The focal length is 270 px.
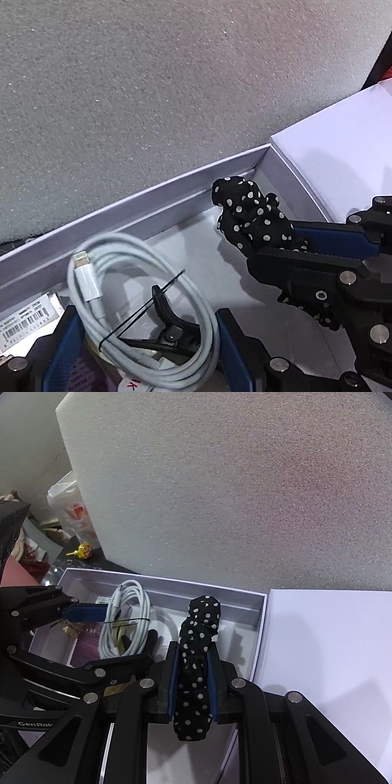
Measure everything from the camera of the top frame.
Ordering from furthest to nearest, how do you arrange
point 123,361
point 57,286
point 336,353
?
point 336,353, point 57,286, point 123,361

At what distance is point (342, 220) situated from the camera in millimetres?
135

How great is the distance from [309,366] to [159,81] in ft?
0.627

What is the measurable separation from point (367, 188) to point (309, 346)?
0.110m

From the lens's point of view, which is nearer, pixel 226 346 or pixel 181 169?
pixel 226 346

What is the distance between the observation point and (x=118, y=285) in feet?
0.449

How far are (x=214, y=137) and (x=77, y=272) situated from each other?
104mm

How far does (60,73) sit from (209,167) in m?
0.080

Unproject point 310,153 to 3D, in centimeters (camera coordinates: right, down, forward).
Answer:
(6.9, -2.7, 15.0)

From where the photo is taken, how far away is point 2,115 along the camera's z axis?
0.084 meters

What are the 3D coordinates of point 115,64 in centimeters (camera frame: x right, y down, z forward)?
(-2.9, -5.4, 9.4)

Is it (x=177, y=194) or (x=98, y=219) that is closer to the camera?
(x=98, y=219)

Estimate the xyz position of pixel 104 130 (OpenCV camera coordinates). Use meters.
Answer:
(-0.041, -0.031, 0.116)

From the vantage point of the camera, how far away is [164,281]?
146 millimetres

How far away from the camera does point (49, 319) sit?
103 mm

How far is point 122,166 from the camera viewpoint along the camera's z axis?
13.7cm

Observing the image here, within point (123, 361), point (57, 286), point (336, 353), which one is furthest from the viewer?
point (336, 353)

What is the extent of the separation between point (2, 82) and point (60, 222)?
9.2 centimetres

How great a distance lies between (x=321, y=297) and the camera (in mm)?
92

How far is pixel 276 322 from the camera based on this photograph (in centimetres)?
15.4

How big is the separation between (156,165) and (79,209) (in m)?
0.050

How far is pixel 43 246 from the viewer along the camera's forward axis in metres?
0.091

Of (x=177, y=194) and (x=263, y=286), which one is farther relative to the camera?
(x=263, y=286)
